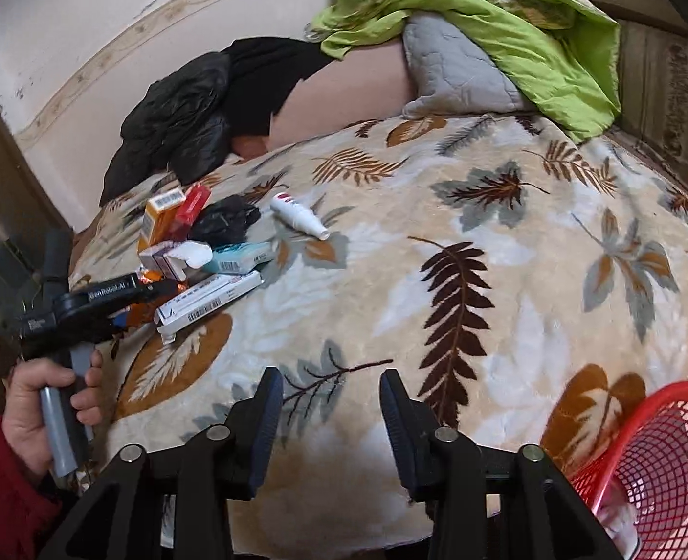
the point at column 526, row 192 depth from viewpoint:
30.2 cm.
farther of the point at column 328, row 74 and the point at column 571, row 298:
The point at column 328, row 74.
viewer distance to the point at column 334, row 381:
20.2 cm.
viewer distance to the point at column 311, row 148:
56.4 cm.
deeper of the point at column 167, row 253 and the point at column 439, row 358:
The point at column 167, row 253.
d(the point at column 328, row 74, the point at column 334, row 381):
69.1 cm.
